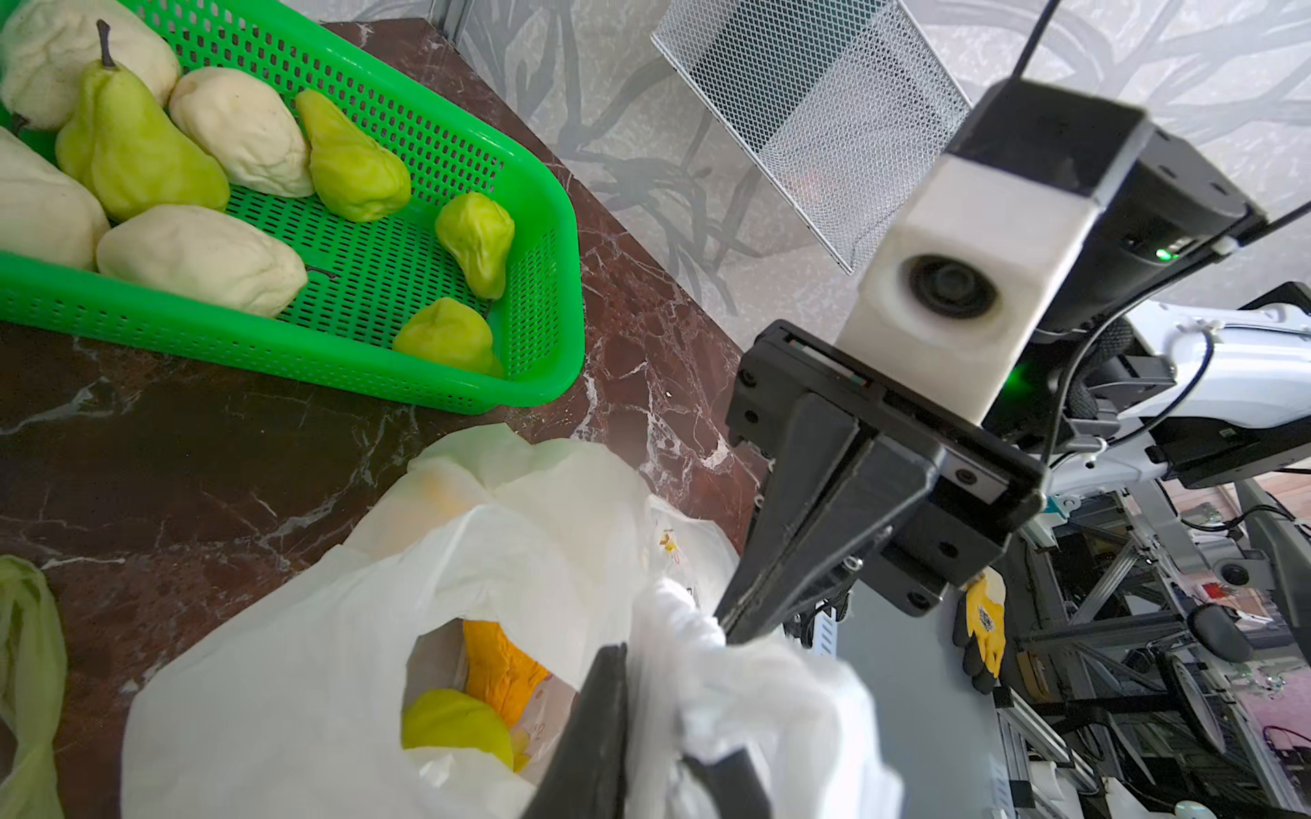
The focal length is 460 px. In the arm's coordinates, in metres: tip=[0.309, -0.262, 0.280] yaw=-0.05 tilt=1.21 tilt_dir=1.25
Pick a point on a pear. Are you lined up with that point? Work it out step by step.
Pear: pixel (454, 723)
Where the gripper would land if lowered vertically: (653, 666)
Offset right in the image ~ 0.020 m, ignoring height (the point only appears left of the landing spot because of the viewpoint)
Offset up in the image ~ 0.006 m, ignoring height (the point only appears below the landing spot because of the viewpoint)
Image right, in the arm's axes = (cos(yaw), sin(yaw)) = (cos(-0.05), sin(-0.05)) = (0.999, -0.050)
Image up, in the arm's axes = (-sin(yaw), cos(yaw)) = (0.050, 0.999)
Move = offset right * image right + offset up * image up = 0.020 * (0.999, -0.050) + 0.006 * (0.050, 0.999) = (0.020, 0.005) m
Target = tip + move = (0.309, -0.262) + (0.020, 0.005) = (0.329, -0.257) m
Distance to move = sqrt(0.020**2 + 0.005**2) = 0.021 m
Lined up (within 0.02 m)? 0.021 >= 0.02, so no
